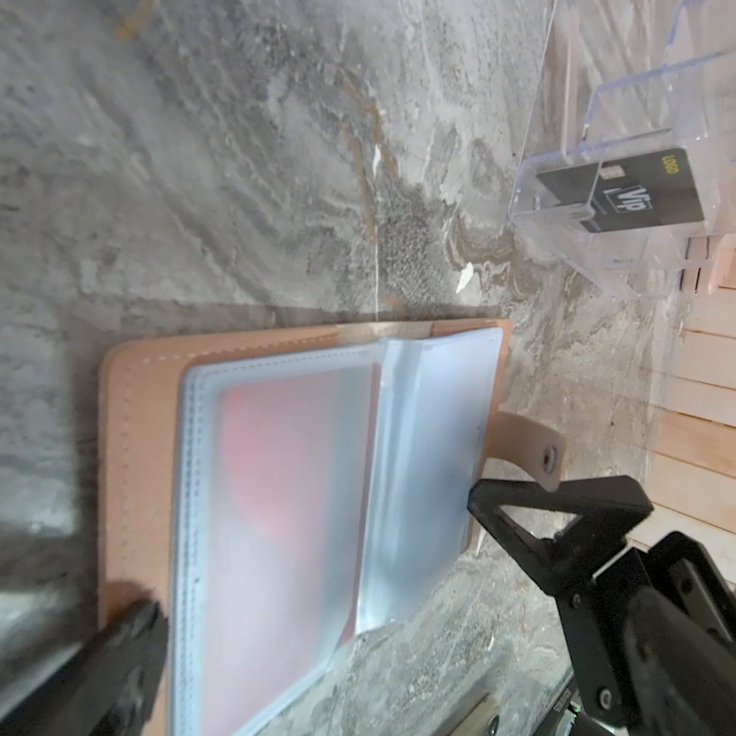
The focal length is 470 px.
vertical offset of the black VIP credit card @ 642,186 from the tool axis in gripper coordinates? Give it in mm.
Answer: The up/down offset of the black VIP credit card @ 642,186 from the tool axis, in the gripper's frame, is 55 millimeters up.
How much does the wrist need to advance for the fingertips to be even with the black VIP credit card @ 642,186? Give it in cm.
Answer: 14.2 centimeters in the pointing direction.
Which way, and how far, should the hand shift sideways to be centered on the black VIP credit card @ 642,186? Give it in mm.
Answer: For the black VIP credit card @ 642,186: 104 millimeters right.
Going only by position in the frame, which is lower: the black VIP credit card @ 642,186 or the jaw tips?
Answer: The jaw tips are lower in the frame.
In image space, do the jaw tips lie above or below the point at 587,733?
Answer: The jaw tips appear above the point at 587,733 in the picture.
